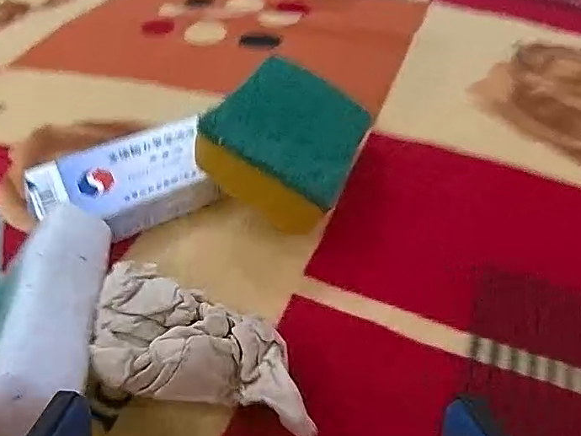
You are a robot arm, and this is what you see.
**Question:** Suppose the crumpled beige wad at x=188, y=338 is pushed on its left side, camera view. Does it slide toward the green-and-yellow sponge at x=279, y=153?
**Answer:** yes

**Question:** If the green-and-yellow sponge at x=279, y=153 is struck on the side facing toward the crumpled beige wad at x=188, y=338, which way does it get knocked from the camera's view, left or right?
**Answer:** right

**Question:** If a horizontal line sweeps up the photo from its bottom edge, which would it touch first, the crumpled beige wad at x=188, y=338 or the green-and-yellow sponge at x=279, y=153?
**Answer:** the crumpled beige wad

